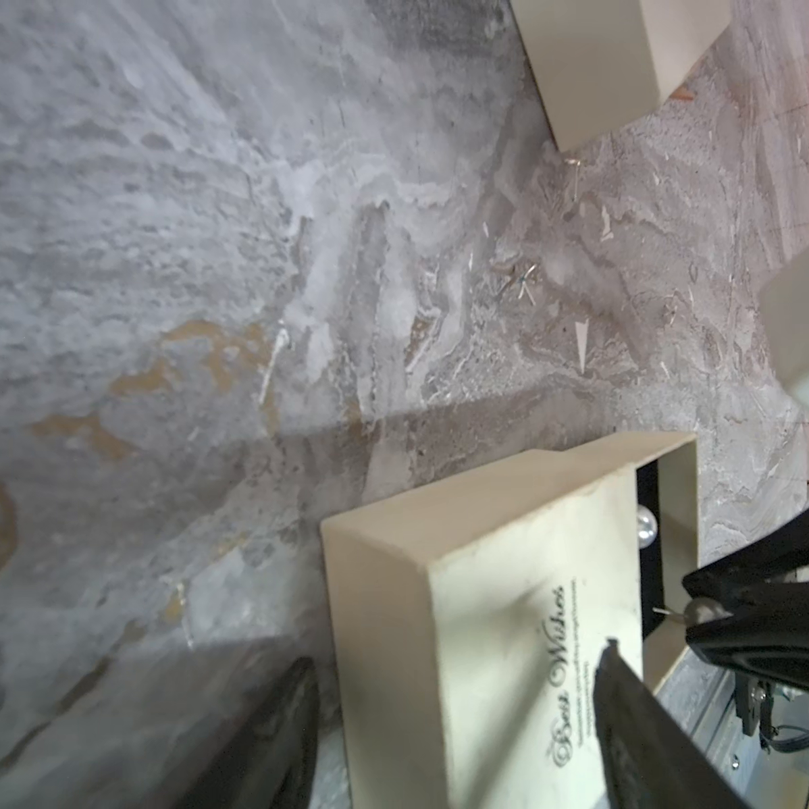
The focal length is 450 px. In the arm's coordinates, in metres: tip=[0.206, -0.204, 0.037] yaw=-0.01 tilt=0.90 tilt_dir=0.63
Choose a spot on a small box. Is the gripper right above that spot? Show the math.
Small box: at (483, 572)
Going straight down, the gripper lands at: (456, 671)
Gap right in the picture: about -0.007 m (as if seen from straight overhead; perspective puts the point's pixel right of the landing spot)
Gap up in the picture: about 0.024 m
Picture right, in the arm's axes = (cos(yaw), sin(yaw)) = (cos(-0.01), sin(-0.01)) = (1.000, -0.010)
Picture up, in the arm's axes = (-sin(yaw), cos(yaw)) = (0.010, 1.000)
Move = gap right * picture right + gap up * picture up = -0.007 * (1.000, -0.010) + 0.024 * (0.010, 1.000) = (-0.007, 0.024) m
New position = tip + move = (0.206, -0.204) + (-0.007, 0.024) = (0.199, -0.180) m
Distance to move = sqrt((-0.007)^2 + 0.024^2) = 0.025 m
Lined up (within 0.02 m)? 0.025 >= 0.02, so no
